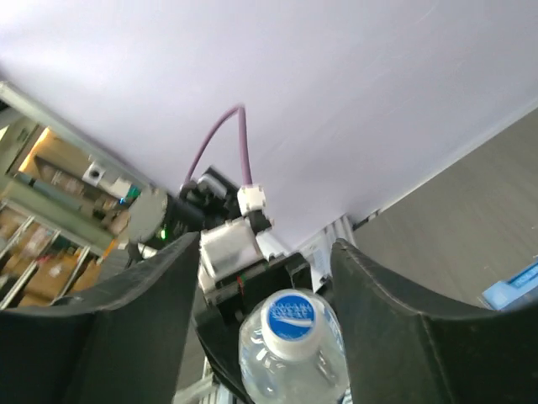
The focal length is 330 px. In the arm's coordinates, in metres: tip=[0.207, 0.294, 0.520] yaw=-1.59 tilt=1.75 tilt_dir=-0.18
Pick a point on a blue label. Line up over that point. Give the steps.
Blue label: pixel (290, 316)
Spot straight below the gripper: below the image
Gap right in the image ≈ -0.022 m
Gap up in the image ≈ -0.007 m, after correcting for the viewing angle (in raw pixels, the point is above the landing spot)
Image right, in the arm's axes = (cos(yaw), sin(yaw)) = (cos(-1.59), sin(-1.59)) = (-0.019, -1.000)
Image up, in the arm's axes = (-sin(yaw), cos(yaw)) = (1.000, -0.019)
Move = gap right × image right + gap up × image up = -0.022 × (-0.019, -1.000) + (-0.007) × (1.000, -0.019) = (-0.007, 0.022) m
New position = tip + move = (0.207, 0.294) + (-0.007, 0.022) = (0.200, 0.316) m
Distance to move = √((-0.007)² + 0.022²) = 0.023 m
Lined up already (within 0.02 m)? 0.023 ≥ 0.02, so no
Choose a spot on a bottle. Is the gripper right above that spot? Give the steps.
Bottle: pixel (292, 358)
Spot straight below the gripper: below the image
Gap right in the image ≈ -0.032 m
Gap up in the image ≈ -0.023 m, after correcting for the viewing angle (in raw pixels, the point is above the landing spot)
Image right, in the arm's axes = (cos(yaw), sin(yaw)) = (cos(-1.59), sin(-1.59)) = (-0.019, -1.000)
Image up, in the arm's axes = (-sin(yaw), cos(yaw)) = (1.000, -0.019)
Move = gap right × image right + gap up × image up = -0.032 × (-0.019, -1.000) + (-0.023) × (1.000, -0.019) = (-0.022, 0.032) m
New position = tip + move = (0.207, 0.294) + (-0.022, 0.032) = (0.185, 0.326) m
Distance to move = √((-0.022)² + 0.032²) = 0.039 m
Lined up (within 0.02 m)? 0.039 ≥ 0.02, so no
